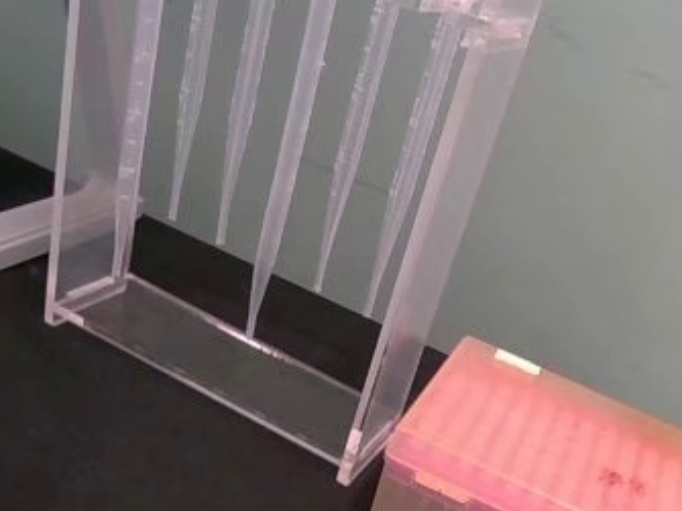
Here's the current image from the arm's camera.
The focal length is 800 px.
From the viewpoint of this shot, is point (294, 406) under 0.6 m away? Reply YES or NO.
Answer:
YES
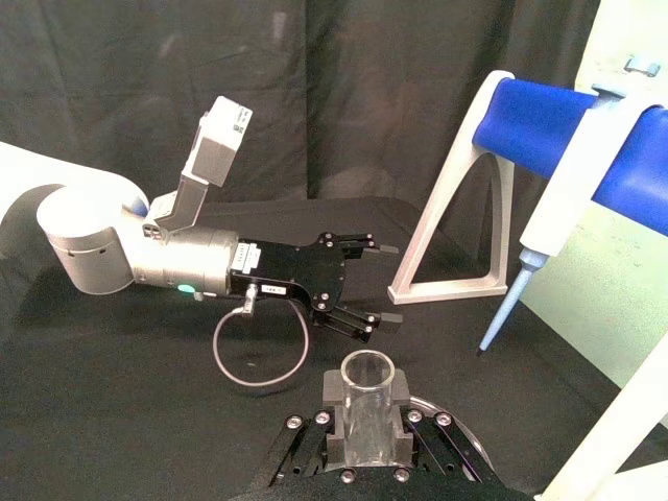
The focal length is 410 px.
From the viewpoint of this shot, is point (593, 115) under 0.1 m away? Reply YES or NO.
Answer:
NO
